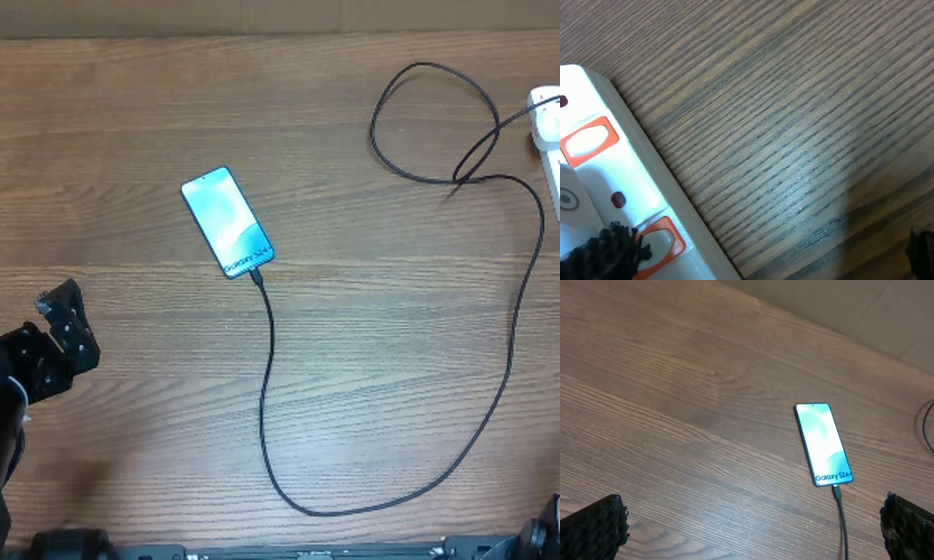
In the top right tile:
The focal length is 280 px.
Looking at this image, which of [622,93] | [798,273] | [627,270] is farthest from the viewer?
[622,93]

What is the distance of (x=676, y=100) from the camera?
0.144 meters

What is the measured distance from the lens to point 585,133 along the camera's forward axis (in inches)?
5.05

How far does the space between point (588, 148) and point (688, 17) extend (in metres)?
0.081

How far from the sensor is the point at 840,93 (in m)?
0.119

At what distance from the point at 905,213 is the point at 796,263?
0.157ft

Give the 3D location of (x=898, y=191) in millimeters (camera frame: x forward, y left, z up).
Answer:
(105, -60, -21)

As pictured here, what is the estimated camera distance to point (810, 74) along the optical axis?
12.4 cm

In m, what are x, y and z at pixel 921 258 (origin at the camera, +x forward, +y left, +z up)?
(0.086, -0.057, -0.039)

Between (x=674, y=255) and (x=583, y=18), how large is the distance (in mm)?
148

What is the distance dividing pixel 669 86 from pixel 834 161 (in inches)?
3.53

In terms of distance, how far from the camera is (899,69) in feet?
0.369

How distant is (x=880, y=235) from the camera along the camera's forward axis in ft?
0.341

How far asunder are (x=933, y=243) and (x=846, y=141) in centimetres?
4.9

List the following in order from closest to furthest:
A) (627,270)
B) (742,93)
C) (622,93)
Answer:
(627,270) → (742,93) → (622,93)

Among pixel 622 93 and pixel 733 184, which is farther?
pixel 622 93

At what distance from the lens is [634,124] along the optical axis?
14.1 cm

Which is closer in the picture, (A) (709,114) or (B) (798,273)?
(B) (798,273)

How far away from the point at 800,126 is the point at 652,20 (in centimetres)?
10.1

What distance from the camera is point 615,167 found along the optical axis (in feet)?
0.398

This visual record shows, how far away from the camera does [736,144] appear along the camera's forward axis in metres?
0.130

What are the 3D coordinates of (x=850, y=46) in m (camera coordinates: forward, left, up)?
(0.121, -0.046, 0.042)

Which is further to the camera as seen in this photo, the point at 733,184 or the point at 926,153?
the point at 733,184
